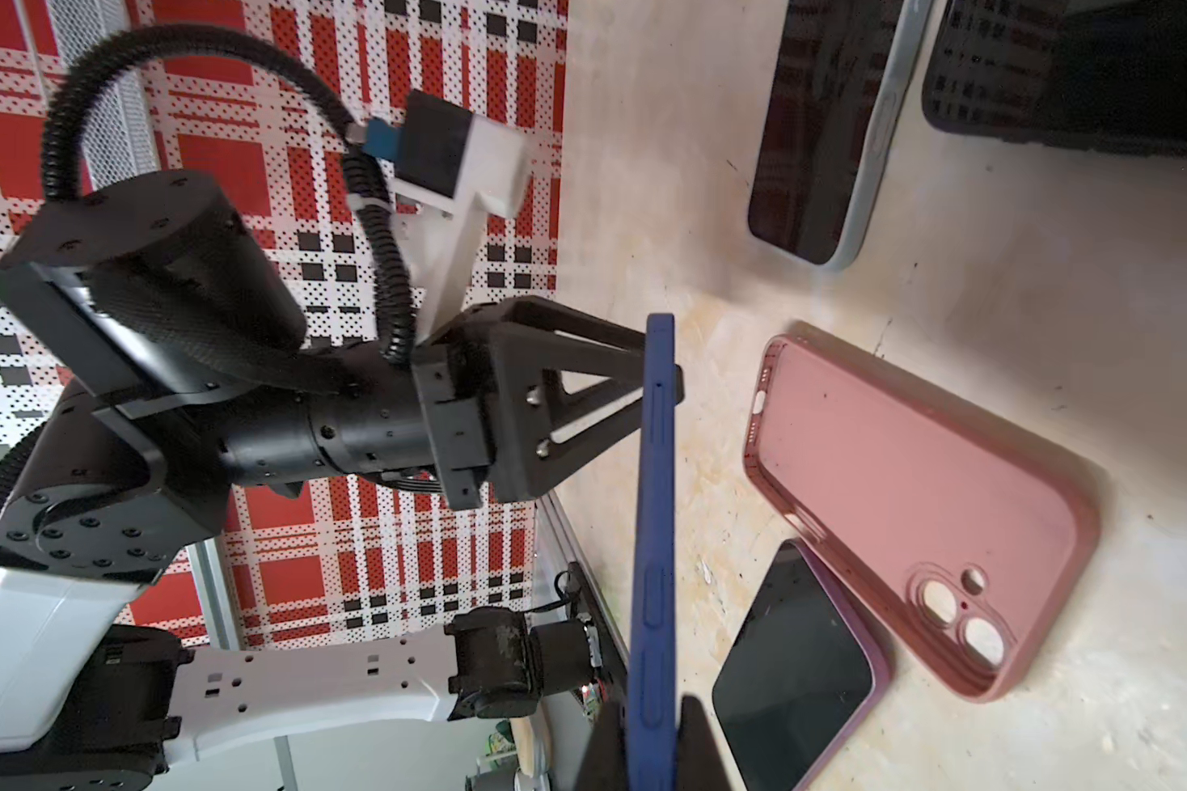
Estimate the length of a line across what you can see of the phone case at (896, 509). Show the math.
Real size ≈ 8.3 cm
Endpoints: (852, 591), (957, 398)
Size in pixels = √((957 − 852)² + (591 − 398)²) = 220 px
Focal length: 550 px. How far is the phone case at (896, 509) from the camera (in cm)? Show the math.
Distance from the camera = focal length × real size ÷ size in pixels = 550 × 8.3 ÷ 220 = 20.8 cm
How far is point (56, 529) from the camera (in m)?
0.217
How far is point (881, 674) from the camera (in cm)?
21.1
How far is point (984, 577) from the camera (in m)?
0.176
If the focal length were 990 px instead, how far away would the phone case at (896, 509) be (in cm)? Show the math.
Distance from the camera = focal length × real size ÷ size in pixels = 990 × 8.3 ÷ 220 = 37.4 cm
